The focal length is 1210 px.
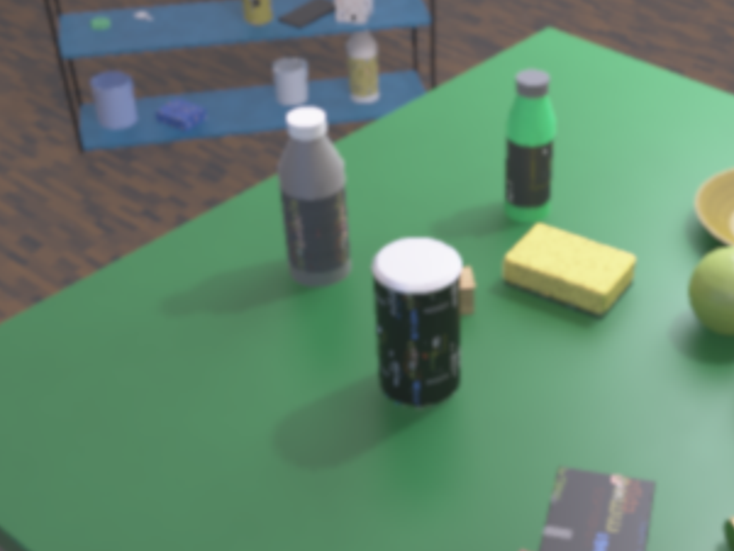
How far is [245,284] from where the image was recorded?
1097 mm

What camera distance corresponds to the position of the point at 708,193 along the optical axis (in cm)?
115.0

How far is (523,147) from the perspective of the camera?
111.3 cm

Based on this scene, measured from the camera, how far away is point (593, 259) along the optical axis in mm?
1053

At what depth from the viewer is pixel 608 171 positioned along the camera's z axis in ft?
4.025

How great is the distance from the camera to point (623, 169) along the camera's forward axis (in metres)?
1.230

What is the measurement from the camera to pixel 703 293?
0.980m

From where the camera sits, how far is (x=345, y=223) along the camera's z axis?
1070 millimetres

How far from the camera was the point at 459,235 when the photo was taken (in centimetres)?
114.6
